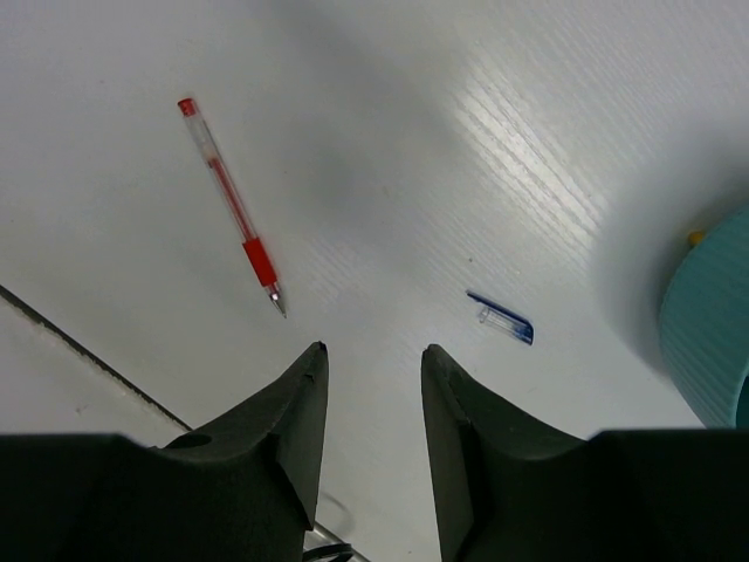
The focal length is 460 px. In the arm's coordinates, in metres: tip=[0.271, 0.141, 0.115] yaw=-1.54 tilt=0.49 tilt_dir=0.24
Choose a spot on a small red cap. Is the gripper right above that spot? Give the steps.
Small red cap: at (189, 105)
Spot straight below the gripper: (401, 241)
Offset right in the image ≈ -0.118 m
Offset up in the image ≈ 0.076 m
Image right, in the arm's axes = (cos(yaw), sin(yaw)) = (cos(-1.54), sin(-1.54)) = (0.031, -1.000)
Image up, in the arm's axes = (-sin(yaw), cos(yaw)) = (1.000, 0.031)
Move = offset right × image right + offset up × image up = -0.118 × (0.031, -1.000) + 0.076 × (1.000, 0.031) = (0.072, 0.120) m
Goal = tip + move = (0.271, 0.141) + (0.072, 0.120) = (0.343, 0.261) m
Length of the move = √(0.072² + 0.120²) = 0.140 m
Lined up (within 0.02 m)? 0.140 ≥ 0.02, so no
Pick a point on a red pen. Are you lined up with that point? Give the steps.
Red pen: at (253, 246)
Spot straight below the gripper: (401, 241)
Offset right in the image ≈ -0.089 m
Offset up in the image ≈ -0.004 m
Image right, in the arm's axes = (cos(yaw), sin(yaw)) = (cos(-1.54), sin(-1.54)) = (0.031, -1.000)
Image up, in the arm's axes = (-sin(yaw), cos(yaw)) = (1.000, 0.031)
Move = offset right × image right + offset up × image up = -0.089 × (0.031, -1.000) + (-0.004) × (1.000, 0.031) = (-0.007, 0.089) m
Goal = tip + move = (0.271, 0.141) + (-0.007, 0.089) = (0.264, 0.230) m
Length of the move = √((-0.007)² + 0.089²) = 0.089 m
Lined up (within 0.02 m)? 0.089 ≥ 0.02, so no
